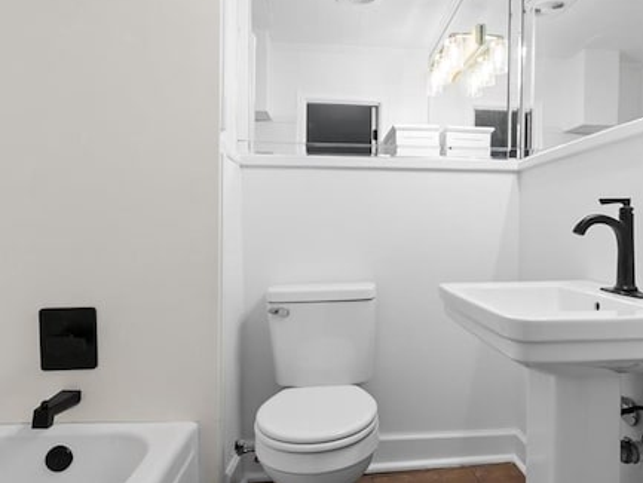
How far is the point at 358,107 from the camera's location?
6.61 feet

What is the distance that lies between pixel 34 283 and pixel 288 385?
895 millimetres

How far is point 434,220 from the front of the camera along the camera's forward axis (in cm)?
184

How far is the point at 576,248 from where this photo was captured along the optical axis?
1434 mm

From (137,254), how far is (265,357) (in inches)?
27.4

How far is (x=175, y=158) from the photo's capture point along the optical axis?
144 cm

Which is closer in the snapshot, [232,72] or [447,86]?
[232,72]

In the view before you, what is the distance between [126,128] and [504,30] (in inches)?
65.6

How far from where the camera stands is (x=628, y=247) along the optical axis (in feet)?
3.49

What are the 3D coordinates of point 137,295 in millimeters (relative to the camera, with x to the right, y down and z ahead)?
(-579, 168, 1469)

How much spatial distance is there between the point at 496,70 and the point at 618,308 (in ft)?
4.54

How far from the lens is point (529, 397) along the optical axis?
1.13 m

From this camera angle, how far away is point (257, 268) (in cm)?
184

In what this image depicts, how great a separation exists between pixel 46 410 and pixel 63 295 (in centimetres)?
34

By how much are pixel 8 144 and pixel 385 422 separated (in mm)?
1682

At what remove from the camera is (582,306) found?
1160mm

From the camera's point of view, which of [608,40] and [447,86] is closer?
[608,40]

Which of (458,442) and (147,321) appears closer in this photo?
(147,321)

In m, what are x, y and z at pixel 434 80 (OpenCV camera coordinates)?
(0.56, -0.79, 2.05)

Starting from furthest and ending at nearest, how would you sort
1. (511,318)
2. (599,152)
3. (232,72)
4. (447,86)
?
1. (447,86)
2. (232,72)
3. (599,152)
4. (511,318)

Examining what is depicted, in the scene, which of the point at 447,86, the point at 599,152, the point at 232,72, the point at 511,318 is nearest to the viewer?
the point at 511,318

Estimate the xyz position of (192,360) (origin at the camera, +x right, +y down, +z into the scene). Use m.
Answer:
(-0.41, 0.38, 1.48)

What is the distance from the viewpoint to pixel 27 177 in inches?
56.6
